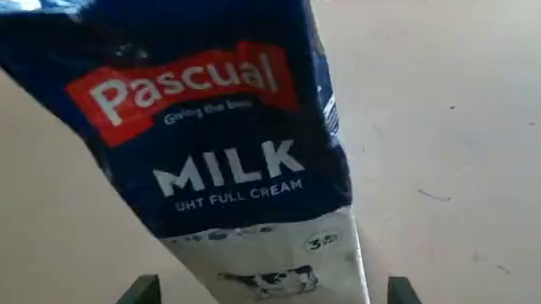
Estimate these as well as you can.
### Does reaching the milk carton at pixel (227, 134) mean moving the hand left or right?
left

